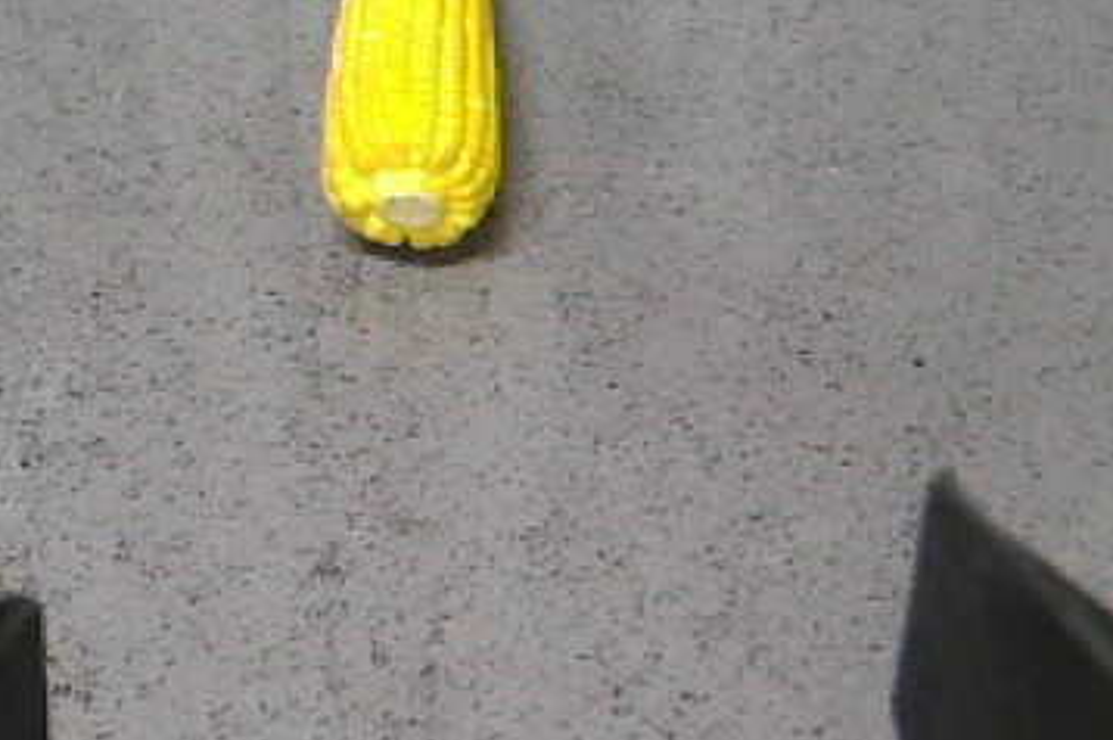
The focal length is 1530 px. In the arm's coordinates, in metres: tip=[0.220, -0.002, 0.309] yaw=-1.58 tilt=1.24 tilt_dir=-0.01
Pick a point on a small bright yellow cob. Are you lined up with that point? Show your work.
Small bright yellow cob: at (415, 79)
Going straight down, the gripper lands: below the picture
Gap right in the picture ~ -0.013 m
Gap up in the picture ~ 0.296 m
Picture right, in the arm's axes = (cos(yaw), sin(yaw)) = (cos(-1.58), sin(-1.58)) = (-0.009, -1.000)
Picture up, in the arm's axes = (-sin(yaw), cos(yaw)) = (1.000, -0.009)
Move = gap right * picture right + gap up * picture up = -0.013 * (-0.009, -1.000) + 0.296 * (1.000, -0.009) = (0.296, 0.010) m
New position = tip + move = (0.220, -0.002) + (0.296, 0.010) = (0.516, 0.008) m
Distance to move = sqrt(0.296**2 + 0.010**2) = 0.296 m
Lined up (within 0.02 m)? 0.296 >= 0.02, so no
